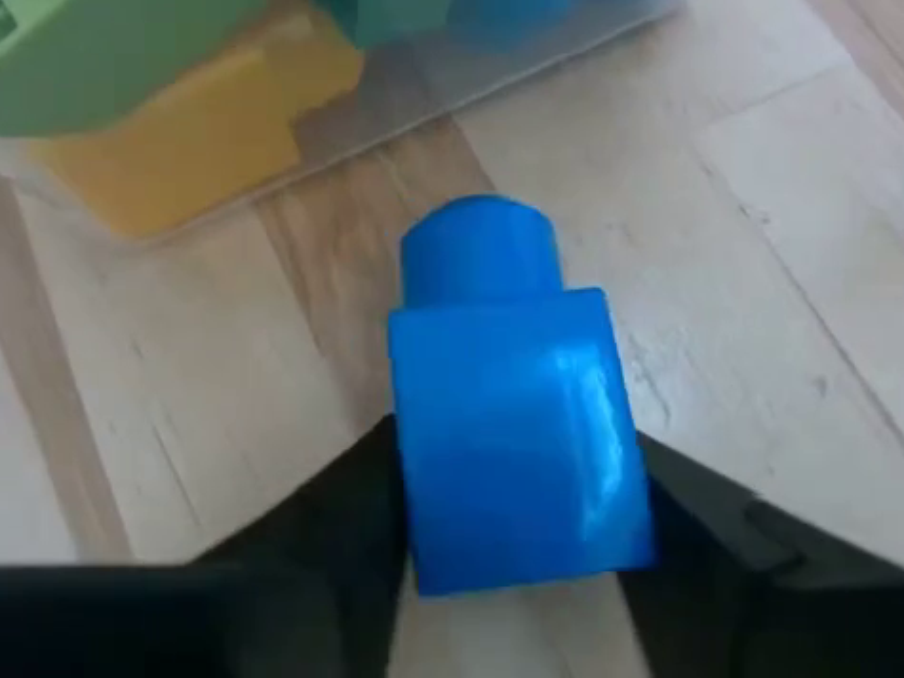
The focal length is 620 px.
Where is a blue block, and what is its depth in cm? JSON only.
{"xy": [518, 440], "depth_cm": 8.2}
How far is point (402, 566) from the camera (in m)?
0.091
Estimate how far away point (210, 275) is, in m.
0.120
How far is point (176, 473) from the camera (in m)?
0.109
